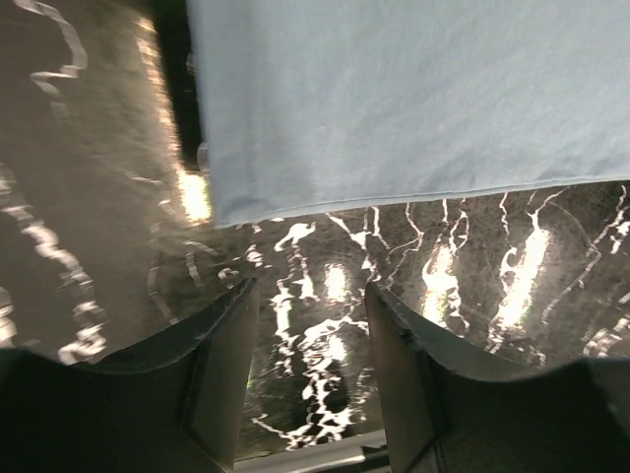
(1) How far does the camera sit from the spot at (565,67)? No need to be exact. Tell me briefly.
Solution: Roughly 17 cm from the viewpoint.
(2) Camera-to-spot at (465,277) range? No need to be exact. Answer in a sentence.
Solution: Its depth is about 24 cm.
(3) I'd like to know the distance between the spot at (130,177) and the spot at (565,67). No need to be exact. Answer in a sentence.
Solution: It's about 20 cm.
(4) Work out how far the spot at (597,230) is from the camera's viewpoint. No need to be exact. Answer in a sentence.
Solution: I'd say 24 cm.
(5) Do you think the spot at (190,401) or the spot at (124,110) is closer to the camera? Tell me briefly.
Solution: Closer: the spot at (190,401)
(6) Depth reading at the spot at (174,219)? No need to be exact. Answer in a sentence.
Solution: I'd estimate 18 cm.
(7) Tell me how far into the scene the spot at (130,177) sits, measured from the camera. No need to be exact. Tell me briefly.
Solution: 16 cm or so.
